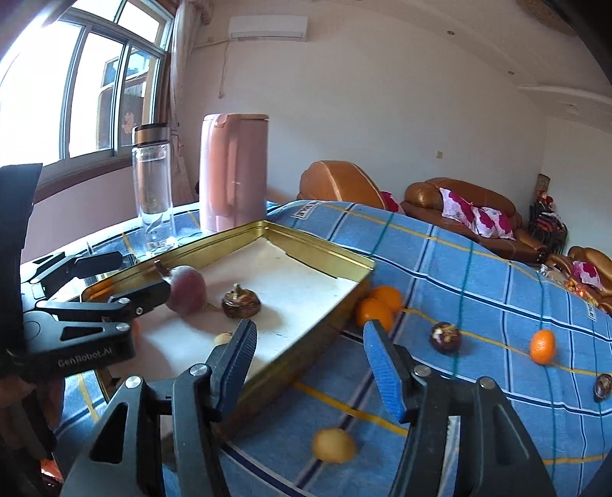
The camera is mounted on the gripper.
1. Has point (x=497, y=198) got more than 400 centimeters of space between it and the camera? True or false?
false
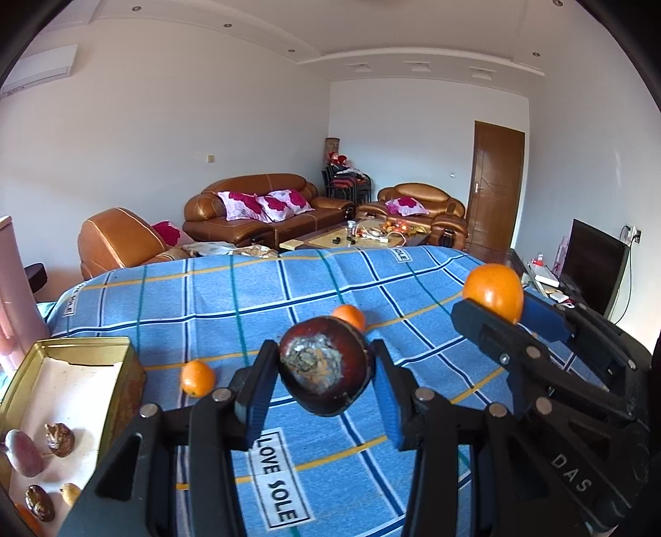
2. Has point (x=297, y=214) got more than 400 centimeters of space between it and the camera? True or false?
false
